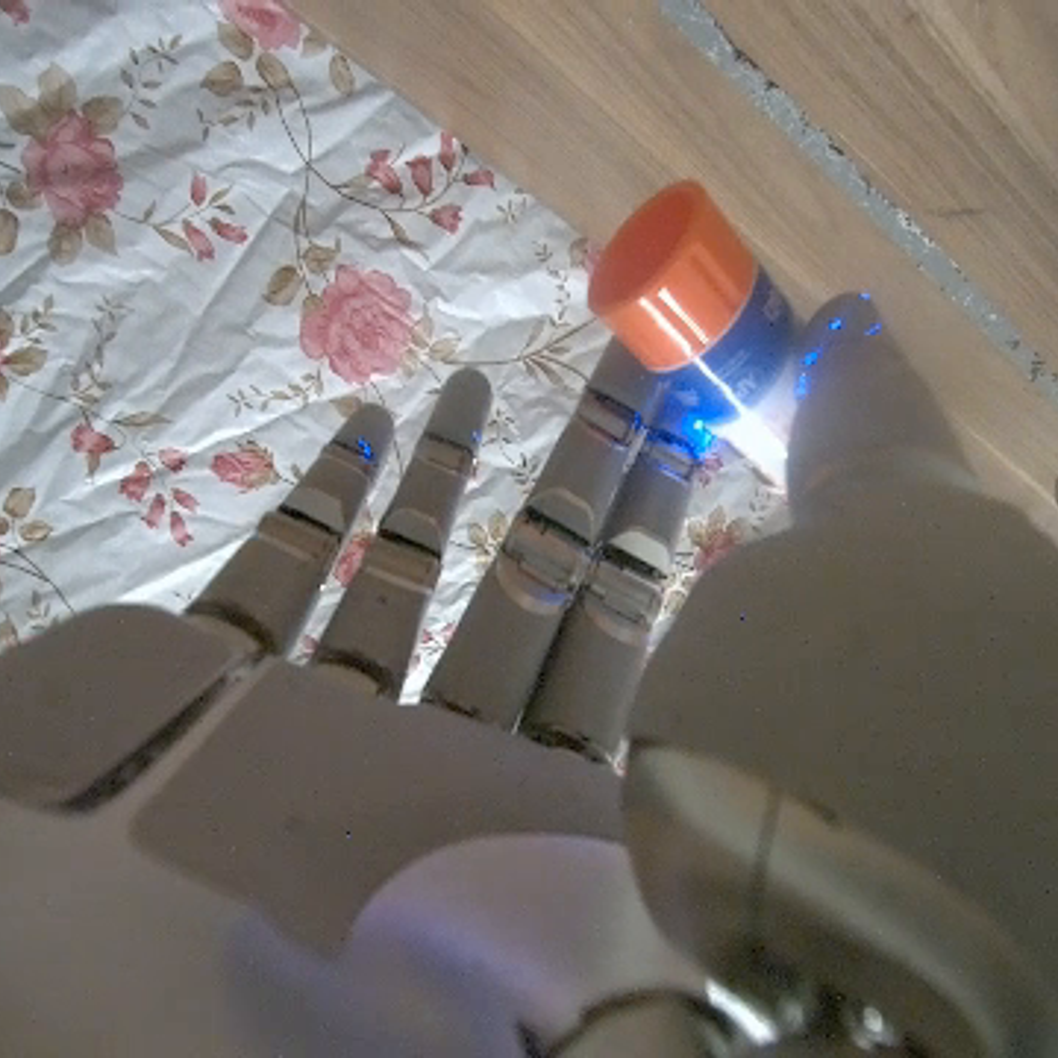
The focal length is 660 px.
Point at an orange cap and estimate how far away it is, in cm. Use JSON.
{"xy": [674, 277], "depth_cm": 10.9}
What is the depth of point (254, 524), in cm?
50.3
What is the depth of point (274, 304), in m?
0.466
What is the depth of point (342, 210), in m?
0.465
